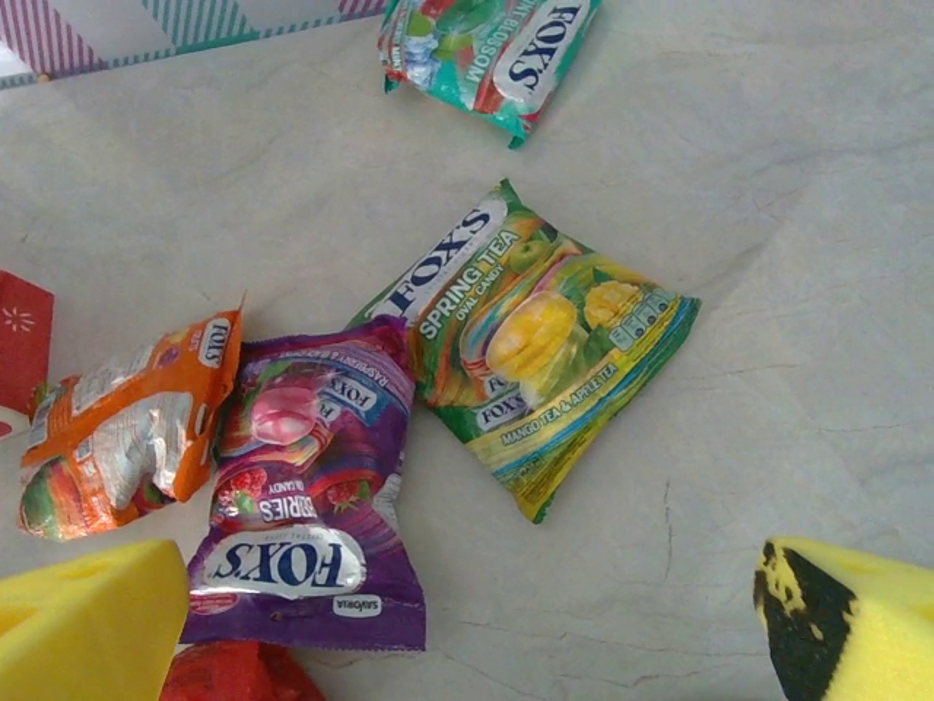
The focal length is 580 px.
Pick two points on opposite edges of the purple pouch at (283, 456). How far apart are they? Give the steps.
True size ~ 16.2 cm
Opposite edges: (277, 338), (295, 645)
Size in pixels = sqrt((295 - 277)**2 + (645 - 338)**2) = 308 px
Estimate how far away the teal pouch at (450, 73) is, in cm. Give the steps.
True size ~ 12.0 cm
Opposite edges: (387, 73), (565, 73)
Size in pixels = 565 - 387 = 178 px
Distance from the camera = focal length * true size / size in pixels = 580 * 12.0 / 178 = 39.1 cm
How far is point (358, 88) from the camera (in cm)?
43.8
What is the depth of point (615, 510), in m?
0.28
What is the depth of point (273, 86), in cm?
46.6
